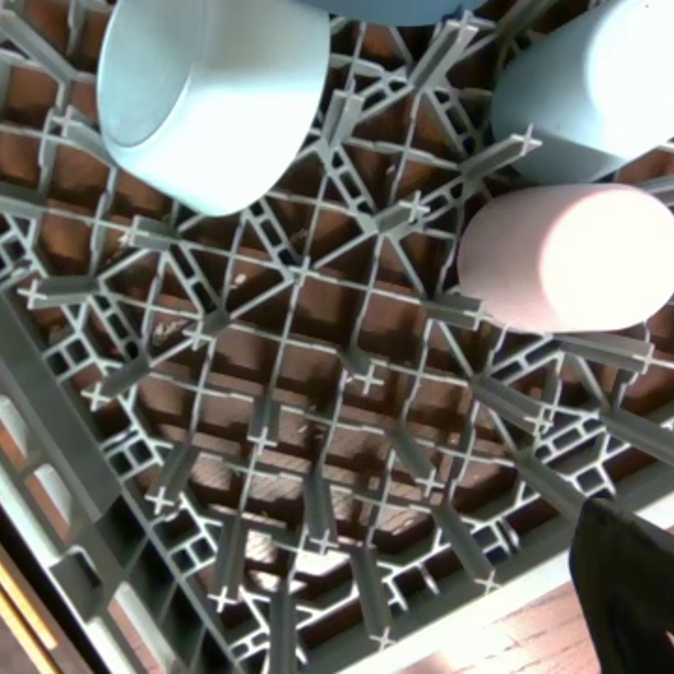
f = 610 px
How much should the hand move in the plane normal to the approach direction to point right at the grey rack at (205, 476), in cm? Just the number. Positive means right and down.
(-3.6, 15.4)

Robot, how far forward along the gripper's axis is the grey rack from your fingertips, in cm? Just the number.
21.9

